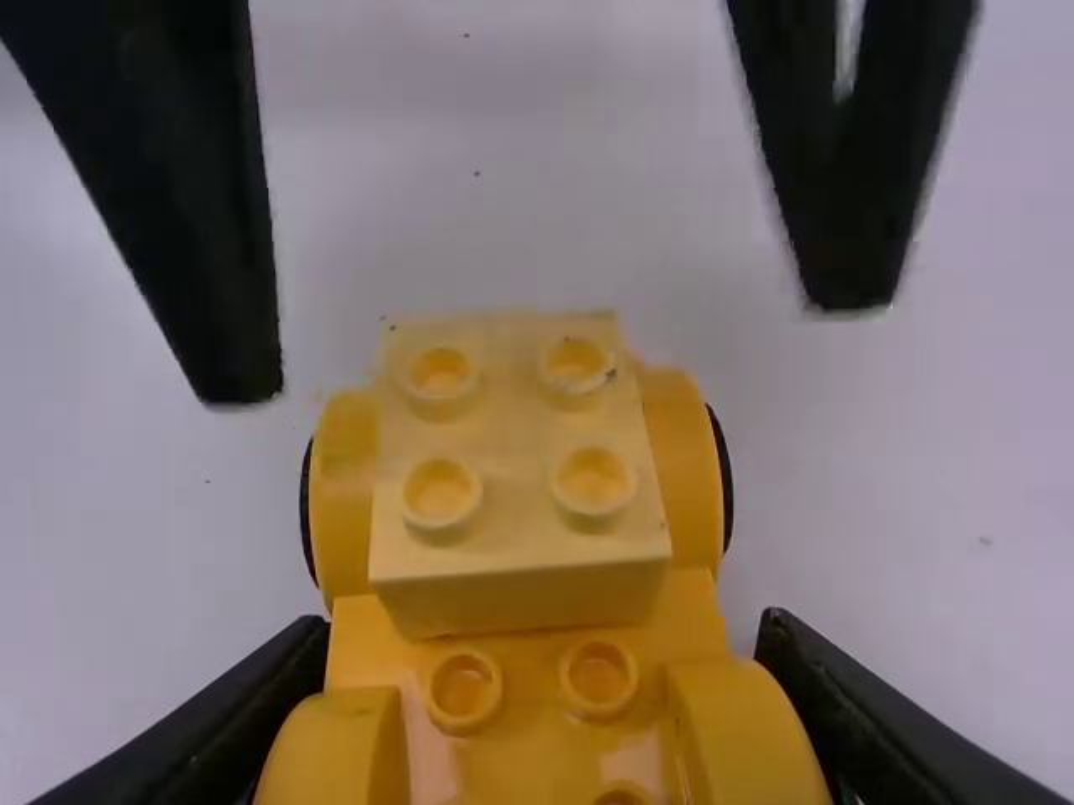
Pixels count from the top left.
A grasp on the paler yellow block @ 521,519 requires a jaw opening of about three centimetres.
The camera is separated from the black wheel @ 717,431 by ten centimetres.
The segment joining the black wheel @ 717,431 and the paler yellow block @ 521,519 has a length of four centimetres.
